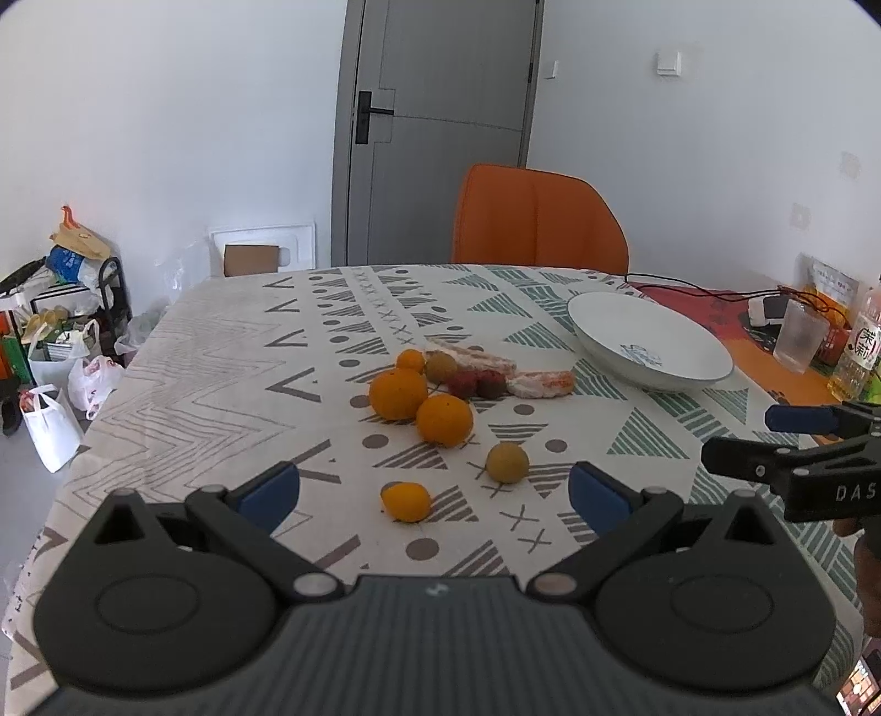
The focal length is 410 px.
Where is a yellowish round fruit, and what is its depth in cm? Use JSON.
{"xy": [507, 464], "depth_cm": 25.3}
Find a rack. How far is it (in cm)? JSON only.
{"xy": [104, 285], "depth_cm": 124.1}
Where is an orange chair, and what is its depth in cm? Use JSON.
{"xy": [536, 216], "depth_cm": 92.1}
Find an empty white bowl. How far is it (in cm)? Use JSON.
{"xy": [679, 359], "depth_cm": 42.5}
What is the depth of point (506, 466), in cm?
25.2
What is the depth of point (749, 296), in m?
0.805
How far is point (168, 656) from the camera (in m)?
0.036
